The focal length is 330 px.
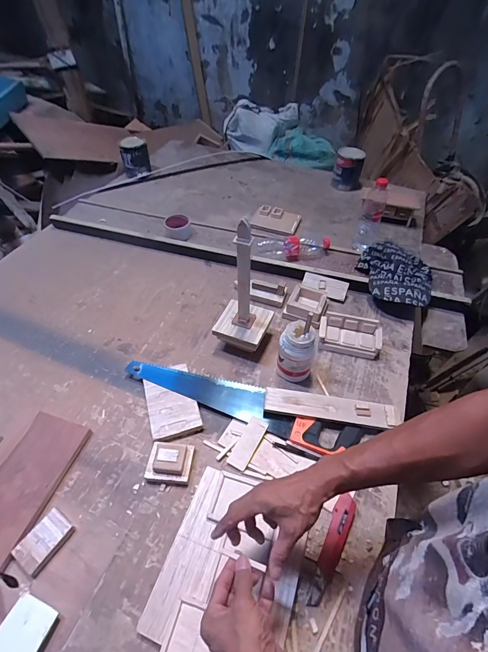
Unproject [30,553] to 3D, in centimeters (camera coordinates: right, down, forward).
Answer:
(-34.2, 36.4, 53.1)

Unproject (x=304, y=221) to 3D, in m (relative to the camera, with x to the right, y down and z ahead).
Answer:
(0.224, -0.386, 1.227)

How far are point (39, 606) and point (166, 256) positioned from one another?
84.6cm

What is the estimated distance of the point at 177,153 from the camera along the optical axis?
1.58 metres

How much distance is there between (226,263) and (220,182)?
544 millimetres

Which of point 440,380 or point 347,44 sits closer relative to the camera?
point 440,380

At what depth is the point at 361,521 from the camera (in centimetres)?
58.0

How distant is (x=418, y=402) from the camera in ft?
4.77

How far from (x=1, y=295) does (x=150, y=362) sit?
0.49 meters

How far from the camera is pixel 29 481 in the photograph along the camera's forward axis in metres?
0.60

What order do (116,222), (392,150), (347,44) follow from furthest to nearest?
(347,44) > (392,150) > (116,222)

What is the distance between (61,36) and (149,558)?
2516 mm

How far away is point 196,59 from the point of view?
7.199 feet

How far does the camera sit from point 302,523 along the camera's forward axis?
413 millimetres

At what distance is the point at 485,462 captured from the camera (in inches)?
13.96

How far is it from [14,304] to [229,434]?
68.9cm

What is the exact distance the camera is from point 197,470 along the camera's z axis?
2.075 ft

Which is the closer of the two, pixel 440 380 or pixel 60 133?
pixel 440 380

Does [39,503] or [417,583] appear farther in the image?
[39,503]

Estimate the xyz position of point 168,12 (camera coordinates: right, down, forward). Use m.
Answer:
(-0.467, -1.934, 2.053)

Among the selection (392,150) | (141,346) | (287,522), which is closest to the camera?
(287,522)

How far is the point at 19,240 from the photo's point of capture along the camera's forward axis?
1616mm

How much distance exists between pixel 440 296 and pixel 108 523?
933 mm
